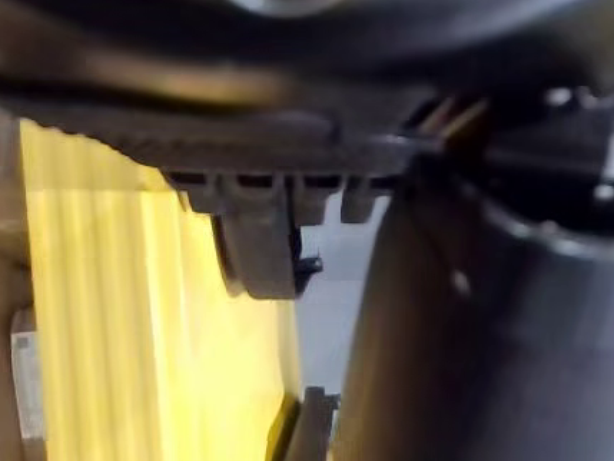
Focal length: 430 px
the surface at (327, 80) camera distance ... 4.9 cm
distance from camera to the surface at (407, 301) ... 6.2 cm
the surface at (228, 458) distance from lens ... 17.8 cm
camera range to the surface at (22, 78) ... 5.2 cm
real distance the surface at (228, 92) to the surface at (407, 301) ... 3.7 cm
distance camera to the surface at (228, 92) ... 5.0 cm
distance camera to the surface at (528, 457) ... 5.3 cm
